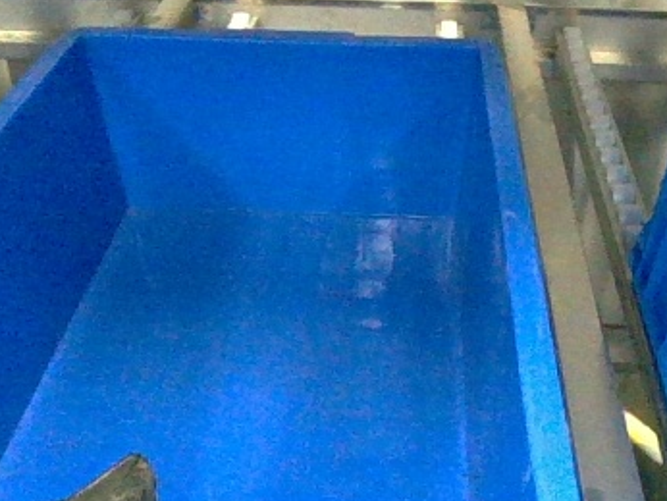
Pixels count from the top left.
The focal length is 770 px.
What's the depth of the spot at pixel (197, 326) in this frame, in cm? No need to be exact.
63
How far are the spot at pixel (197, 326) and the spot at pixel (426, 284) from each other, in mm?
196
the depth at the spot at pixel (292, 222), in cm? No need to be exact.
75
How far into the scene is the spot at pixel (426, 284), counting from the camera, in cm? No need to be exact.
67
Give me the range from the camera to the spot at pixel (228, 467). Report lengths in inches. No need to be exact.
20
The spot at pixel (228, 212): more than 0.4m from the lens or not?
Yep
